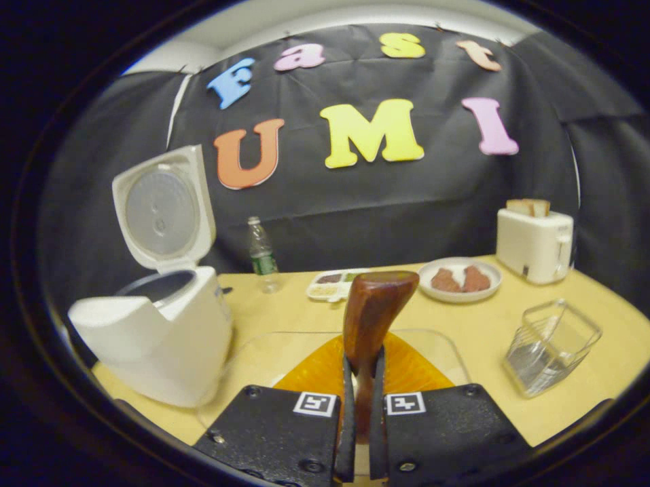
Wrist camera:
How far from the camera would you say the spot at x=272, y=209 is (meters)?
It's about 0.784 meters away.
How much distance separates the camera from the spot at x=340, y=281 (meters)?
0.589 meters, roughly.
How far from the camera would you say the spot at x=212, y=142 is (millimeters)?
Approximately 766 millimeters.
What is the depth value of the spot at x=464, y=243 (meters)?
I'd estimate 0.680 meters.
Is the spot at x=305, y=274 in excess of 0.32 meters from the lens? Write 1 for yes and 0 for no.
1
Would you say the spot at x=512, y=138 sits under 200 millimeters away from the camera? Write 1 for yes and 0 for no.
0
